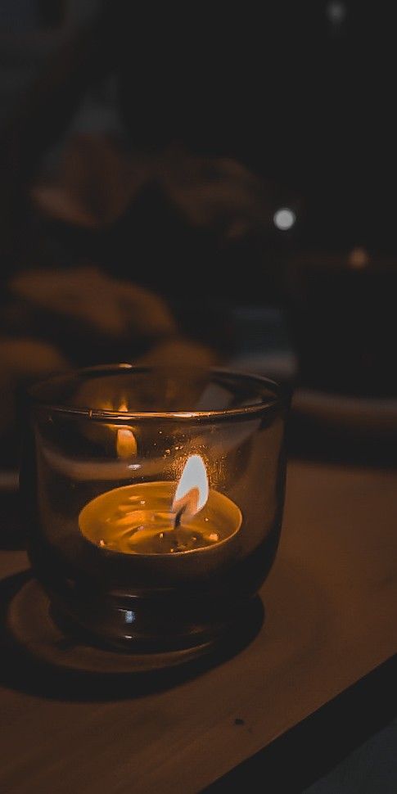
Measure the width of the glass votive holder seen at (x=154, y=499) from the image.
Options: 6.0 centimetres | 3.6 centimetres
6.0 centimetres
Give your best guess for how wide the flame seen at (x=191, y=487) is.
0.7 centimetres
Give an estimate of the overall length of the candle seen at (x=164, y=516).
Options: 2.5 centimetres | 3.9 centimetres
3.9 centimetres
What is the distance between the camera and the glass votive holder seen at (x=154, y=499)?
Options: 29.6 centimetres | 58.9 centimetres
29.6 centimetres
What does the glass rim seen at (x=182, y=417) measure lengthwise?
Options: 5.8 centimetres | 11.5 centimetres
5.8 centimetres
